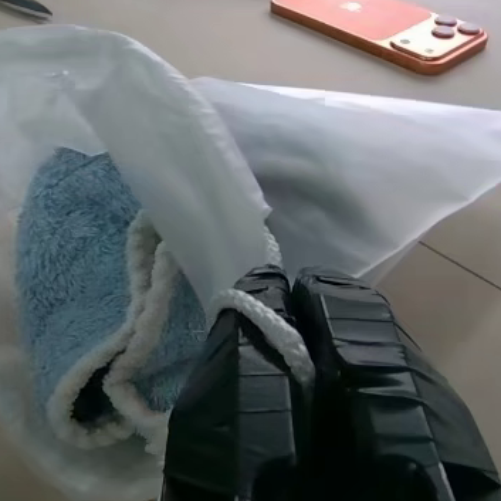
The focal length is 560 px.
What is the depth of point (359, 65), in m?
0.38
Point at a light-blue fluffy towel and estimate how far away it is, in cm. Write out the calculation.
Position in the image: (112, 321)
Endpoints: (95, 157), (124, 438)
Apparent size = √((124 − 95)² + (438 − 157)²) = 282 px
Actual size ≈ 8.2 cm
Depth = focal length × actual size ÷ apparent size = 560 × 8.2 ÷ 282 = 16.3 cm
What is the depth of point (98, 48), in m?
0.16
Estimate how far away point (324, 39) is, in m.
0.41
